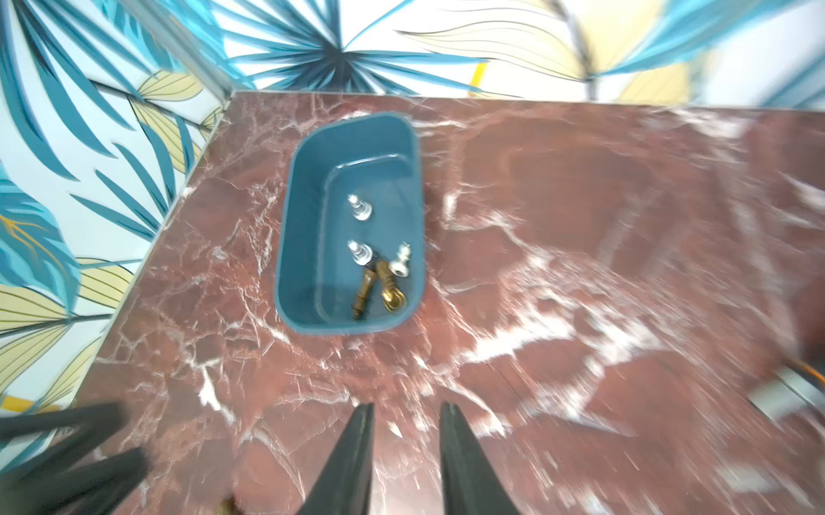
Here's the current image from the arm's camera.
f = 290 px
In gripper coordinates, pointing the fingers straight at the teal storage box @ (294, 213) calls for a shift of 0.138 metres to the left and 0.030 metres down.
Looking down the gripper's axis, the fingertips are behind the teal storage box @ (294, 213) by 0.275 metres.
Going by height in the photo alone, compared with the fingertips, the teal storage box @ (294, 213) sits higher.
